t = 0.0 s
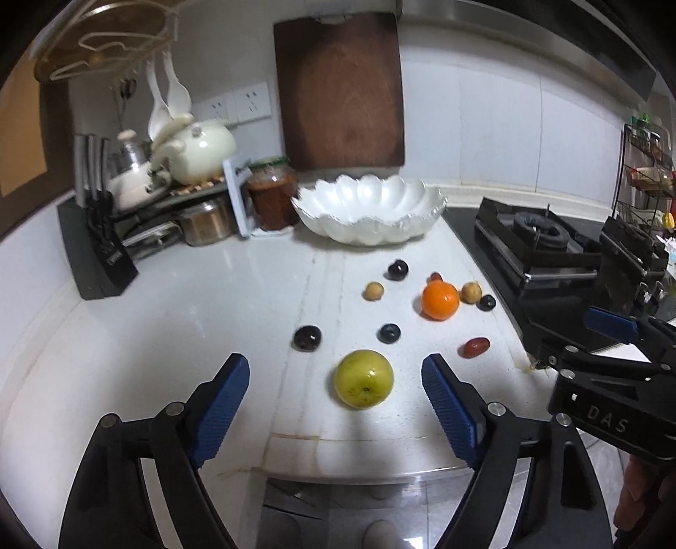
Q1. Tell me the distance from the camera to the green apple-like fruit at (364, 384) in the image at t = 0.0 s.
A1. ~18.4 centimetres.

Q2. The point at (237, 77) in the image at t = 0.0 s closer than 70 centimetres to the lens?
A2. Yes.

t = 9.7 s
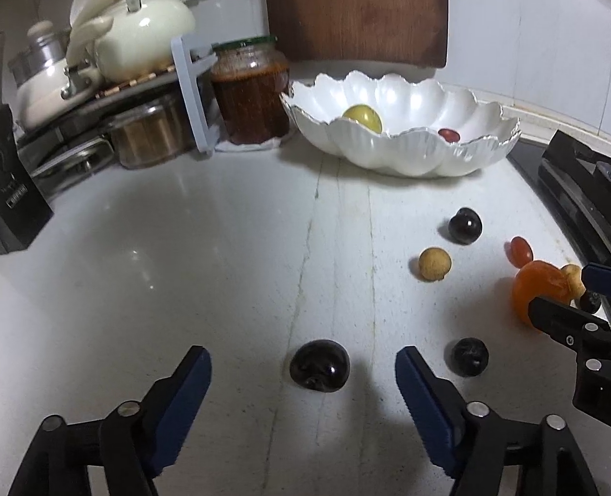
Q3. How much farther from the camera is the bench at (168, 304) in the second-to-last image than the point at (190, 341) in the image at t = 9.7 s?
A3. 18.2 centimetres.

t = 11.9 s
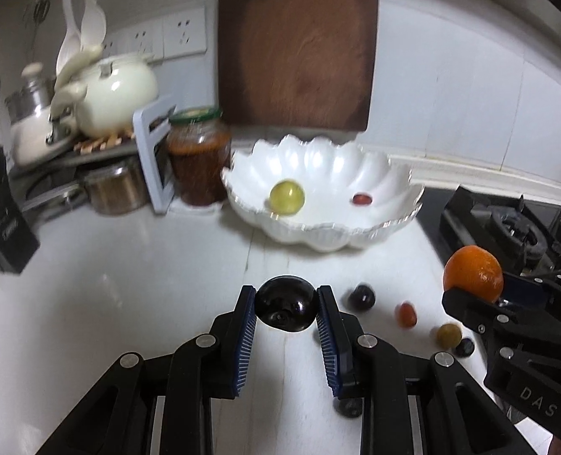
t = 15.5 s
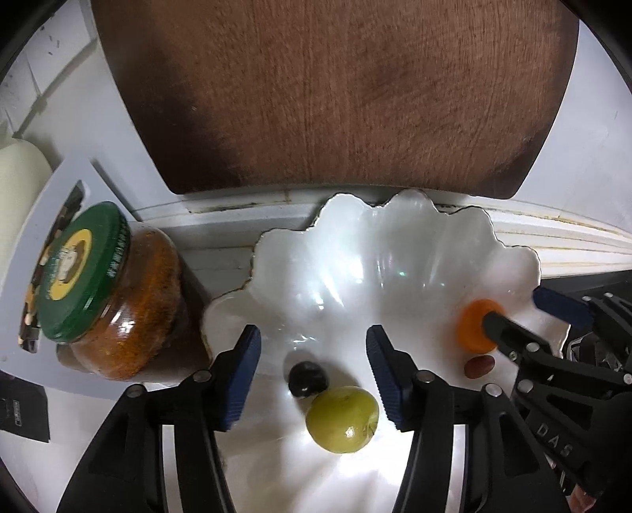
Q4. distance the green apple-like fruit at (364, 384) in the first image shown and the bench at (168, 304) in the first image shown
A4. ~33.4 centimetres.

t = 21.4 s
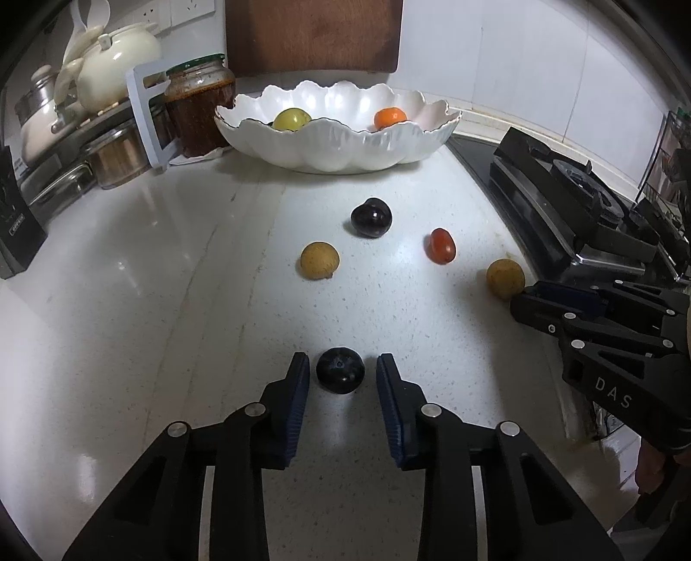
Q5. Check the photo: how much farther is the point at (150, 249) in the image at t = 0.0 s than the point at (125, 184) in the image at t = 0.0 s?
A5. ~15.8 centimetres.

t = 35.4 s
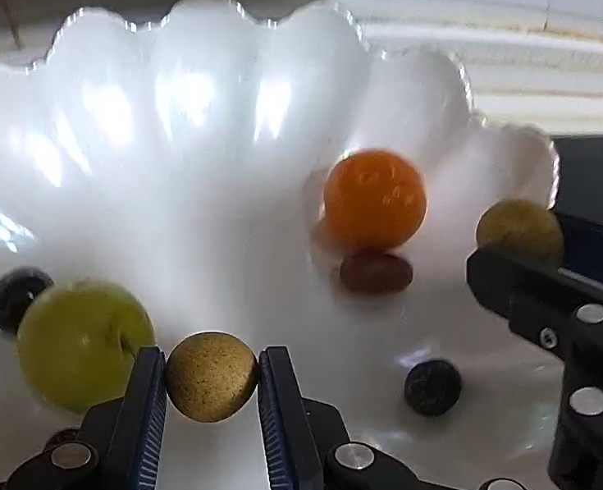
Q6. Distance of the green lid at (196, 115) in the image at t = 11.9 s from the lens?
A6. ~32.5 centimetres.

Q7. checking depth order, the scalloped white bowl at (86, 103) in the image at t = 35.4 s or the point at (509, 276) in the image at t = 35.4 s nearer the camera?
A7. The point at (509, 276) in the image at t = 35.4 s.

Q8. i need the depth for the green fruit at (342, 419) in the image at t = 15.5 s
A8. ~11.9 centimetres.

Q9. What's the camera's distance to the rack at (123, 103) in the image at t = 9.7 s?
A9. ~30.8 centimetres.

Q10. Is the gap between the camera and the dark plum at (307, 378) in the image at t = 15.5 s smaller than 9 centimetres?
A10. No.

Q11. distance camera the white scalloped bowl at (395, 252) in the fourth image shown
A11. ~19.8 centimetres.

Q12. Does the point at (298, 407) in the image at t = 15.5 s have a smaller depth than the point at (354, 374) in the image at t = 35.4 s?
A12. Yes.

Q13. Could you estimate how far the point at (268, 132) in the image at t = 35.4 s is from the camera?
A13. ~25.3 centimetres.

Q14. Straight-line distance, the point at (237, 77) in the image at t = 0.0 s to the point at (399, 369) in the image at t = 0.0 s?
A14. ~66.8 centimetres.

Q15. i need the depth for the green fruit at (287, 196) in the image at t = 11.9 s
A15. ~34.2 centimetres.

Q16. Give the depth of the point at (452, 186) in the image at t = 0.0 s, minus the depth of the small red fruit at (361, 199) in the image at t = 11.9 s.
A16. 17.9 centimetres.

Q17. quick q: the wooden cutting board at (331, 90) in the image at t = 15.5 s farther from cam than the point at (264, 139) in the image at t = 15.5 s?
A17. No.

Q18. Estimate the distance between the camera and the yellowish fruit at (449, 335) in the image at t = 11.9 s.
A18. ~19.4 centimetres.

